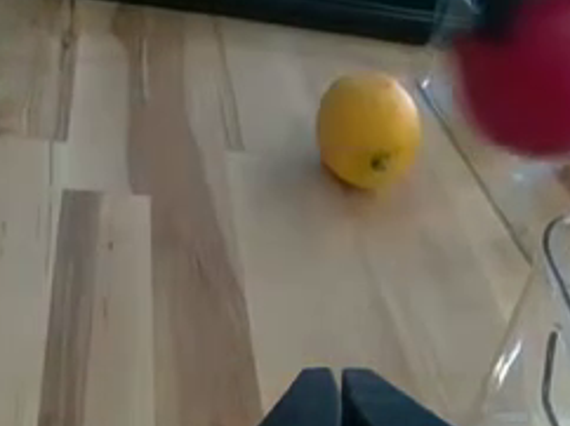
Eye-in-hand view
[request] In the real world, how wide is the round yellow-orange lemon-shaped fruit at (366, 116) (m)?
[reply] Around 0.056 meters
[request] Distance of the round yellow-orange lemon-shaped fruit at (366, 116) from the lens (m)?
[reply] Around 0.415 meters
